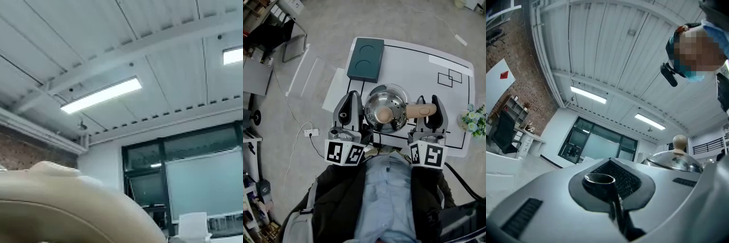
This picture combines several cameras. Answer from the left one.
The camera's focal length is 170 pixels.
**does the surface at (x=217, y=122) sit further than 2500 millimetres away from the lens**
yes

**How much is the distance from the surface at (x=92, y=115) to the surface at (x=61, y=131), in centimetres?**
96.2 centimetres

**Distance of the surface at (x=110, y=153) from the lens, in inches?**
150.9 inches

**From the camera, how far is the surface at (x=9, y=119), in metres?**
2.514 metres

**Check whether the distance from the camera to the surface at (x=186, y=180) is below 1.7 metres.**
no

